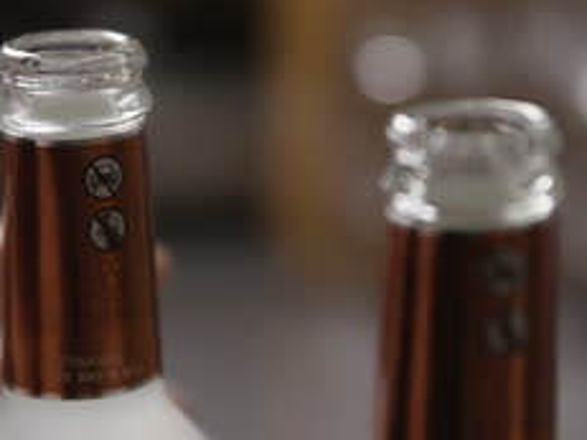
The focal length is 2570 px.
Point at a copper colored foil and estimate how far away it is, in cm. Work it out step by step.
Pixel: (77, 268)
Edge pixels: (72, 143), (82, 398)
Span in pixels = sqrt((82 - 72)^2 + (398 - 143)^2) = 255 px
True span: about 4.6 cm
Distance = focal length * true span / span in pixels = 2570 * 4.6 / 255 = 46.4 cm
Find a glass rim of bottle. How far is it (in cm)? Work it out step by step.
Pixel: (473, 120)
Edge pixels: (390, 120), (555, 125)
Span in pixels = sqrt((555 - 390)^2 + (125 - 120)^2) = 165 px
True span: about 2.9 cm
Distance = focal length * true span / span in pixels = 2570 * 2.9 / 165 = 45.2 cm
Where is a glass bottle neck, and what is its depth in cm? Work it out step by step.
Pixel: (471, 166)
Edge pixels: (387, 169), (555, 164)
Span in pixels = sqrt((555 - 387)^2 + (169 - 164)^2) = 168 px
True span: about 2.9 cm
Distance = focal length * true span / span in pixels = 2570 * 2.9 / 168 = 44.4 cm
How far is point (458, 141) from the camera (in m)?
0.452
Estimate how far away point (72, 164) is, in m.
0.462
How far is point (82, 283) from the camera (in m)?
0.462
